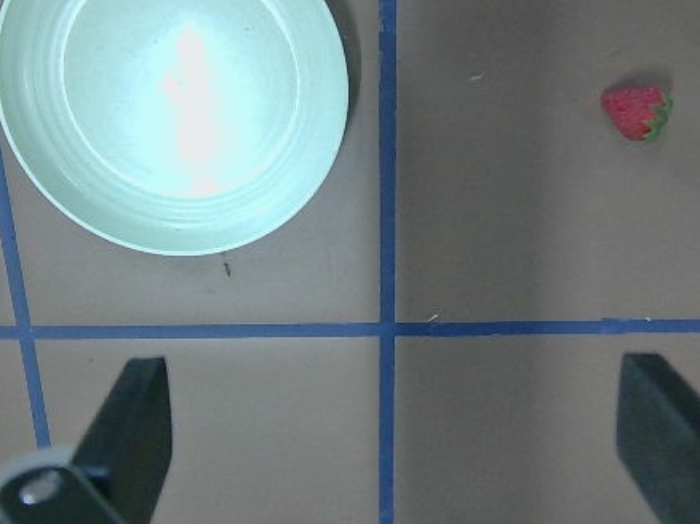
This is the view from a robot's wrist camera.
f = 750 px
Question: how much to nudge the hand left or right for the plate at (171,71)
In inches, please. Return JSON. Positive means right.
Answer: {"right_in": -4.5}

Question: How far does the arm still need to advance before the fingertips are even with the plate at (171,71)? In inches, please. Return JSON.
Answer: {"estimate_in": 11.1}

